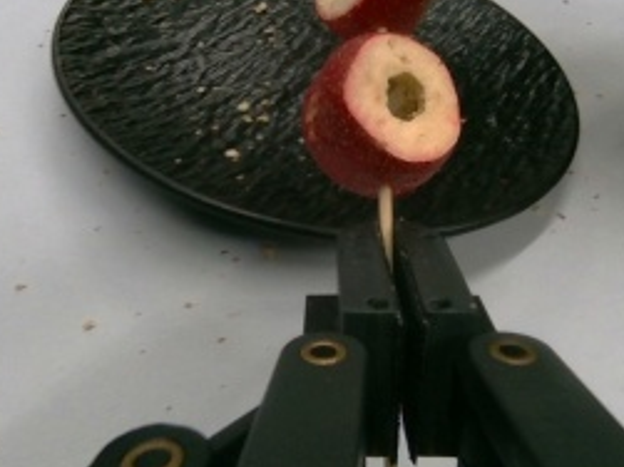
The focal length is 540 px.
Estimate the distance between the camera and the spot at pixel [165, 281]. Give it in mm. -> 162 millimetres
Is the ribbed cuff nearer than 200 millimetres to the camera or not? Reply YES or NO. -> I don't see any ribbed cuff in this image.
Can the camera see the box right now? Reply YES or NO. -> NO
Tell me how far into the scene the thin wooden skewer sits, measured from the camera. Give it in mm. -> 99 millimetres
Can you tell how far the spot at pixel [483, 267] is from the camera, in mm? -> 184 millimetres
